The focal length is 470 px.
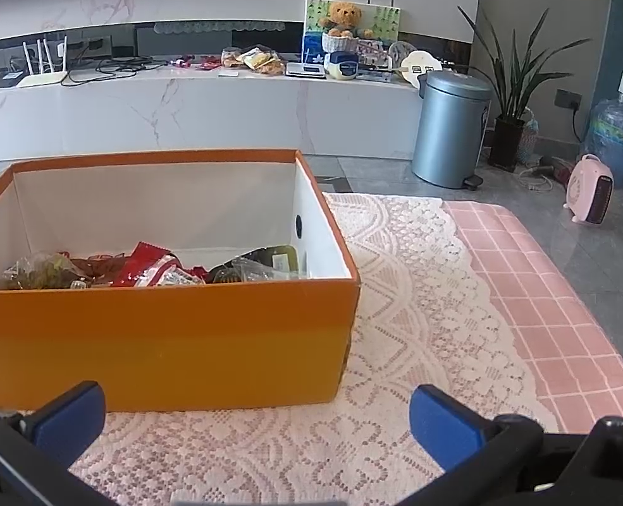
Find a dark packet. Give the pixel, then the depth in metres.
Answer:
[260,263], 0.409 metres

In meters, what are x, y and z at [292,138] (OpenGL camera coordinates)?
(-0.067, 0.433, -1.759)

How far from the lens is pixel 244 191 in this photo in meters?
0.463

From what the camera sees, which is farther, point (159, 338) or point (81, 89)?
point (81, 89)

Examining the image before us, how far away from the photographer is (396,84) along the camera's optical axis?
1706mm

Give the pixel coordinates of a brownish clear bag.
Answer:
(42, 271)

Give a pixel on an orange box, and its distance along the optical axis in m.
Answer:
(153, 349), 0.280 m

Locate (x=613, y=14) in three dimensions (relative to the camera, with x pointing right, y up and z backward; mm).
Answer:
(1513, 1173, -1755)

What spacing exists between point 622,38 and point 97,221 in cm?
249.7

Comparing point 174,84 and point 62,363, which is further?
point 174,84

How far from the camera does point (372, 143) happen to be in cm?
180.0

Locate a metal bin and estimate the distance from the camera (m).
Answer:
[447, 127], 1.588 m

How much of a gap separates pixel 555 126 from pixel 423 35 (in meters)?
0.868

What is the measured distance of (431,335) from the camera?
42.1 cm

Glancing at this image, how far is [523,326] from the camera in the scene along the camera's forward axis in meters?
0.445

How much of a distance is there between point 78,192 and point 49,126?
1.442m

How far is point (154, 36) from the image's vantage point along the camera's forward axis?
1.713 meters

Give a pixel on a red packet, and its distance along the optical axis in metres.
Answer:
[150,270], 0.386 metres

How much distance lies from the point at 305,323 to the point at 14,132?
1782 mm

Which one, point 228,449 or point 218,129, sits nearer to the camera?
point 228,449

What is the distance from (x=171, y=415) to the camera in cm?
31.9

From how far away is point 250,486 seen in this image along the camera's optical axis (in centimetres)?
27.9
